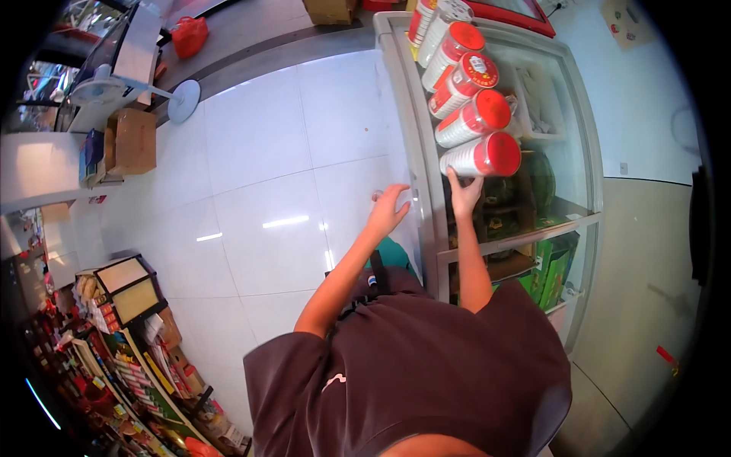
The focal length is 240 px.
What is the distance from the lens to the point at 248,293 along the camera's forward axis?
1.56 meters

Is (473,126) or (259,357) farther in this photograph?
(473,126)

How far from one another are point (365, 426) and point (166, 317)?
2343 mm

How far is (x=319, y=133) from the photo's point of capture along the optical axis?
1416mm

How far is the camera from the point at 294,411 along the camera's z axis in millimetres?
209

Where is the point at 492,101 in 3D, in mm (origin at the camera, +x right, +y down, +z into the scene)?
(271, -241, 343)

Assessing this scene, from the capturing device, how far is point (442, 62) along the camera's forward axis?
0.44m

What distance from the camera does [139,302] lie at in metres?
1.39

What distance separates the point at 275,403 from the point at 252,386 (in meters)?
0.10

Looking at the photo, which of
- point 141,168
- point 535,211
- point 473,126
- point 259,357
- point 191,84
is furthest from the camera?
point 141,168

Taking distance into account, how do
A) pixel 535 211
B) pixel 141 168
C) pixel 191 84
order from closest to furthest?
pixel 535 211 → pixel 191 84 → pixel 141 168

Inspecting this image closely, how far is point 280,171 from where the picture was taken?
1.44 m

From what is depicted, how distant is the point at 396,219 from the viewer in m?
0.53

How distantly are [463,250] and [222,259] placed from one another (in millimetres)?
1649

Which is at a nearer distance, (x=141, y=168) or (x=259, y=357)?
(x=259, y=357)

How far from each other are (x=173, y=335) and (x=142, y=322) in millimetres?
388

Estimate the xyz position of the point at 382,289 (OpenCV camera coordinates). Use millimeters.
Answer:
(73, 152, 550)

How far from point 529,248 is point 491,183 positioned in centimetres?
35.9

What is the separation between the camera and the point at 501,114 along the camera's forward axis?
0.35 metres

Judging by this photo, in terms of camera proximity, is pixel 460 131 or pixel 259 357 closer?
pixel 259 357

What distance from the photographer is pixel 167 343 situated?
59.01 inches

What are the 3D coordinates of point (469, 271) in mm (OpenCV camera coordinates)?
(264, 101, 471)

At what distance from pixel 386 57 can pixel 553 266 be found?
1.04m
